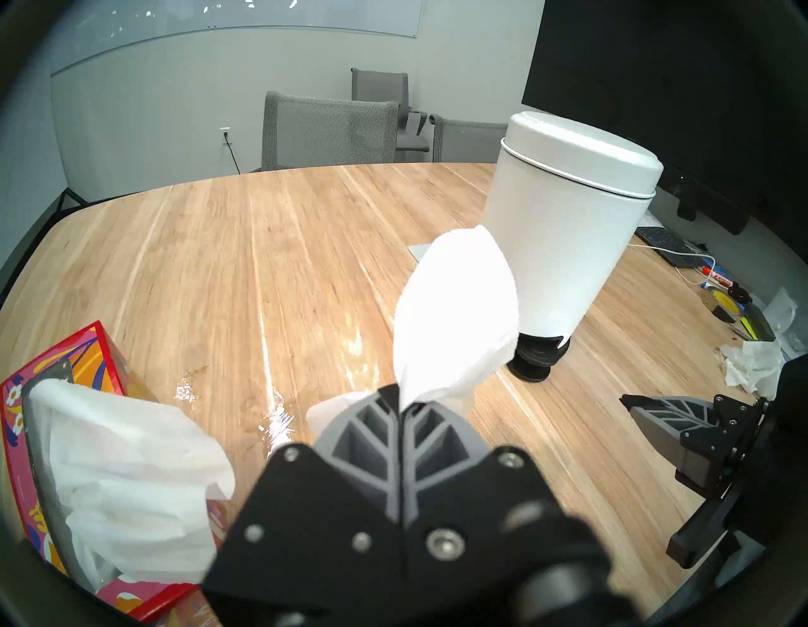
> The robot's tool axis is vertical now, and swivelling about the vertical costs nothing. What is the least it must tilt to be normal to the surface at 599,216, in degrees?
90
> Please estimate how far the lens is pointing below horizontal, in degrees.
42
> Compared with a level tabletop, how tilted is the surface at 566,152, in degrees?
88
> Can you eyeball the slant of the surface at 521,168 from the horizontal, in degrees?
87
